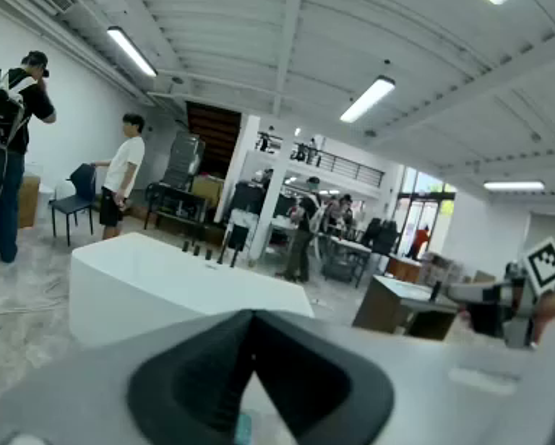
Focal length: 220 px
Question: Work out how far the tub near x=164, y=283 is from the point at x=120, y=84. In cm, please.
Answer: 484.0 cm

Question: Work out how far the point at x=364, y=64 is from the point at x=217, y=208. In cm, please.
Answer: 360.7 cm

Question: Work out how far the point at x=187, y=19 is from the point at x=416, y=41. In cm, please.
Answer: 253.3 cm

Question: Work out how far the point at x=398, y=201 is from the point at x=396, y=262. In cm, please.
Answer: 241.6 cm

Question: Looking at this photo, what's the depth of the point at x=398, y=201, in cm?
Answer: 614.1 cm

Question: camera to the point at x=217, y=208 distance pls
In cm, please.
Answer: 444.0 cm

